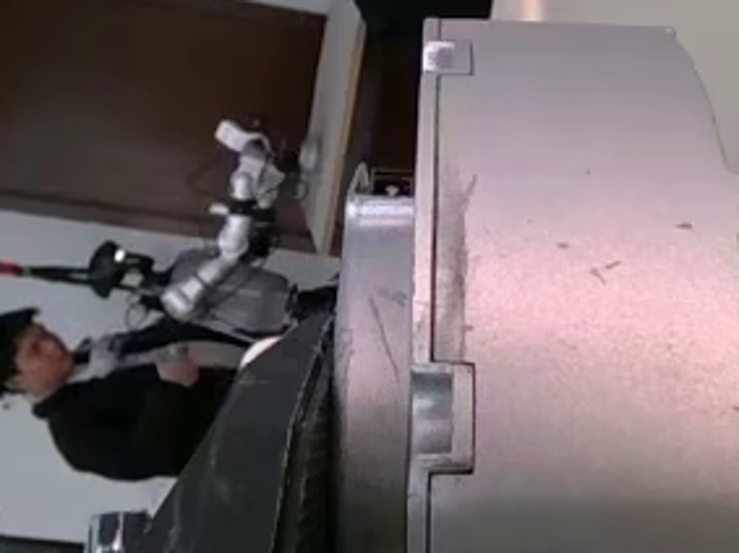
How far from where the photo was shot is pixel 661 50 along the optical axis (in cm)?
9.8

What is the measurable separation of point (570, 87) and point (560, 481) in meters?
0.04

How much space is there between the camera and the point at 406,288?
0.09 meters

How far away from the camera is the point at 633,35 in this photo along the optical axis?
0.10 m

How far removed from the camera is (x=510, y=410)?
0.07m

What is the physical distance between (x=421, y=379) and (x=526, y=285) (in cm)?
1.0

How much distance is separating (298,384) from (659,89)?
0.137ft

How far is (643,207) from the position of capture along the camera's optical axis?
0.262 ft

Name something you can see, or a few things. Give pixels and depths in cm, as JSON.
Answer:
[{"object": "lid", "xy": [374, 431], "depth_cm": 8.3}]

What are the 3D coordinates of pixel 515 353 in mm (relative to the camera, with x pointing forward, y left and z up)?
(74, -11, -5)

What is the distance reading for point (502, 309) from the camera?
0.247 ft

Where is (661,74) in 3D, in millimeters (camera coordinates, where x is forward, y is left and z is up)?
(94, -27, 19)

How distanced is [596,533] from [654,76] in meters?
0.04

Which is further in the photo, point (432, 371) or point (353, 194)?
point (353, 194)

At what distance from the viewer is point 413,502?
73 millimetres

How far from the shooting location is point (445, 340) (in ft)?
0.25

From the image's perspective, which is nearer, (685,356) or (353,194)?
(685,356)
